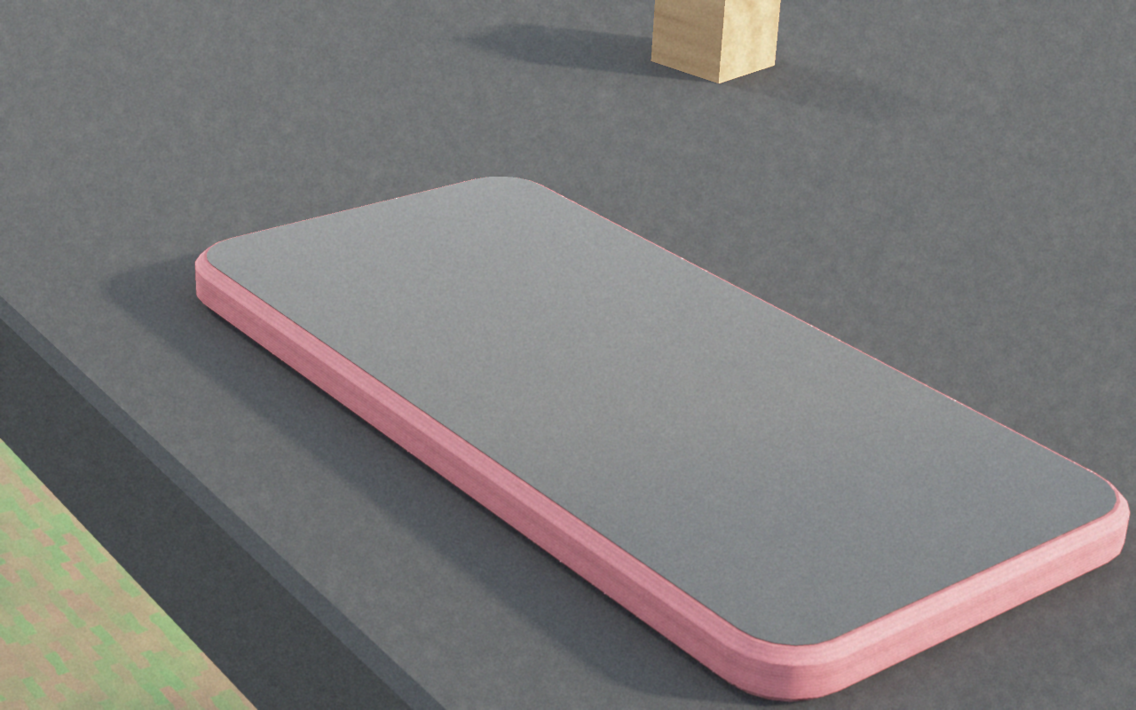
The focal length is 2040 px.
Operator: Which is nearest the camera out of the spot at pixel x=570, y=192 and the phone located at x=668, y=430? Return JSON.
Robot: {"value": "phone located at x=668, y=430"}
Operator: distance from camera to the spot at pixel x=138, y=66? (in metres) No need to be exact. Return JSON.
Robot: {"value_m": 0.46}
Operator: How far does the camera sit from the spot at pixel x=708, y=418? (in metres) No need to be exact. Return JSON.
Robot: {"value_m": 0.31}
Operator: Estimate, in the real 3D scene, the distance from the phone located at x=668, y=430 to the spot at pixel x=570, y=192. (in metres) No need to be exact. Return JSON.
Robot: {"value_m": 0.11}
